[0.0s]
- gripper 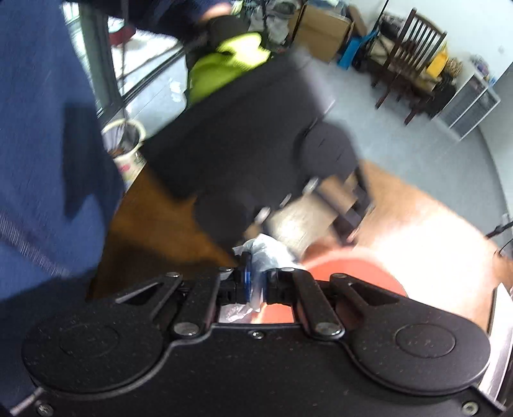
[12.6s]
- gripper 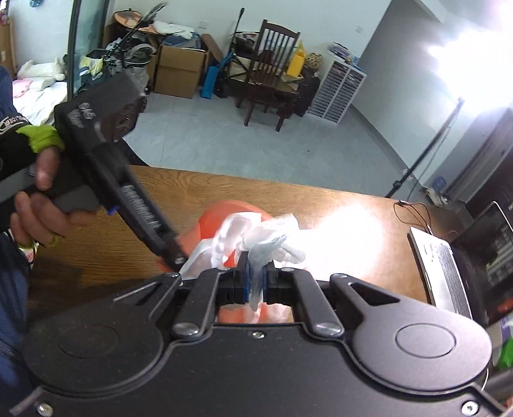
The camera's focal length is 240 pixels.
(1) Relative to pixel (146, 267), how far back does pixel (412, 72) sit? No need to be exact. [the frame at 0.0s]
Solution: 1357 millimeters
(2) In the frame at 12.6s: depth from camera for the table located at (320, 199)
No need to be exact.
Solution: 519 millimeters
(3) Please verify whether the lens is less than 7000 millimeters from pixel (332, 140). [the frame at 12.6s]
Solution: yep
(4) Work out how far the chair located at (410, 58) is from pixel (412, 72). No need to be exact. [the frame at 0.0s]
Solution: 163 millimeters
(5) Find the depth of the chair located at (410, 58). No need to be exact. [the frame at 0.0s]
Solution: 1601 millimeters
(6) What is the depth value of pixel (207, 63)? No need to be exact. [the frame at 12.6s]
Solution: 2057 millimeters
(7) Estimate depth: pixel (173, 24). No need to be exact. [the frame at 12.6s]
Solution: 1839 millimeters
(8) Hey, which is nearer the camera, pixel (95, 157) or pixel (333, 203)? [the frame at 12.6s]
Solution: pixel (95, 157)
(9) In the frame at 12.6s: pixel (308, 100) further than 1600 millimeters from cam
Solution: yep
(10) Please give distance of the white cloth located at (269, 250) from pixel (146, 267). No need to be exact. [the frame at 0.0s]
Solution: 214 millimeters
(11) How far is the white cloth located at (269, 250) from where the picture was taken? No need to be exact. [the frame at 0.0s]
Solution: 123 millimeters
